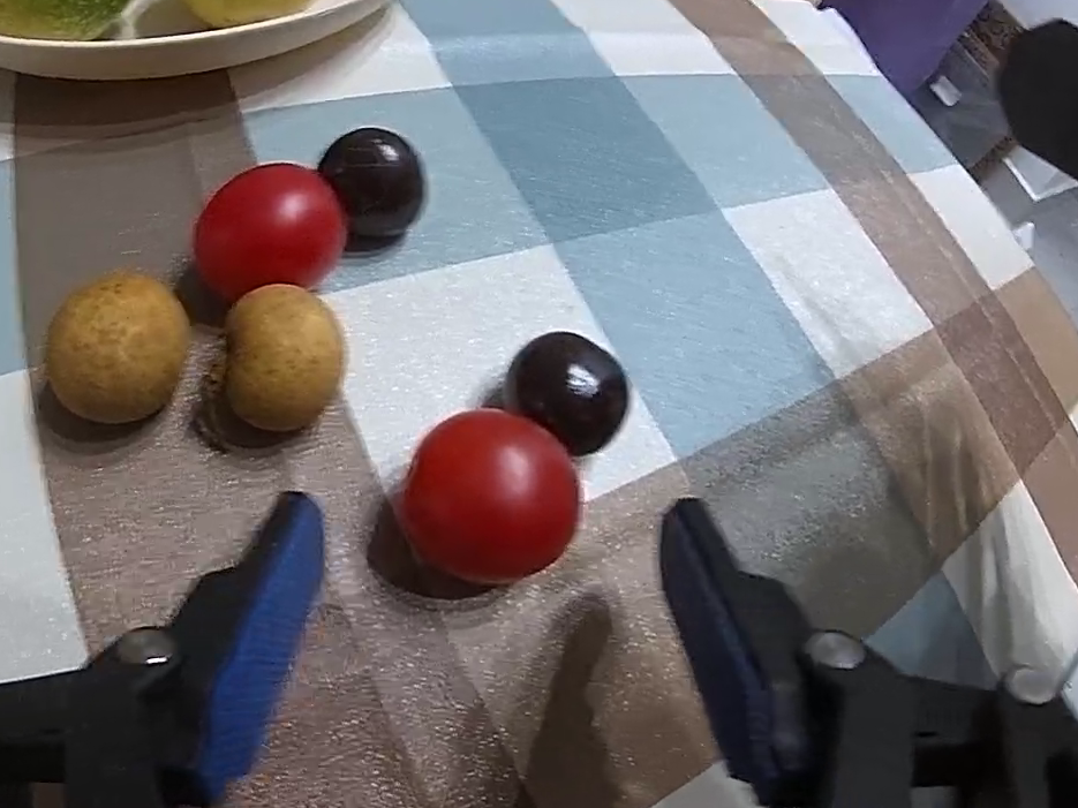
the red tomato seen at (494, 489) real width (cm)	3.0
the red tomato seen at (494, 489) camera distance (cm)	11.4
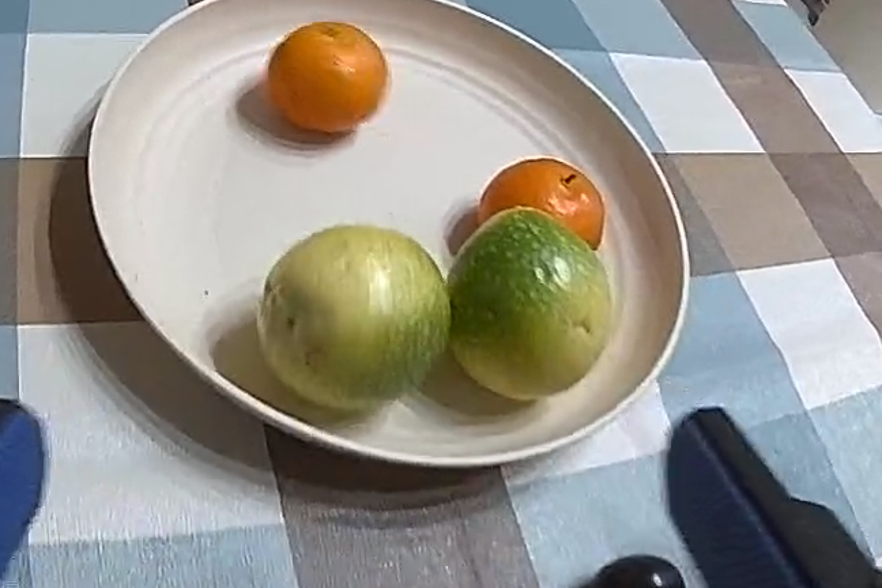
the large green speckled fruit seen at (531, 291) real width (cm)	4.7
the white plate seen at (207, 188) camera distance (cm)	26.8
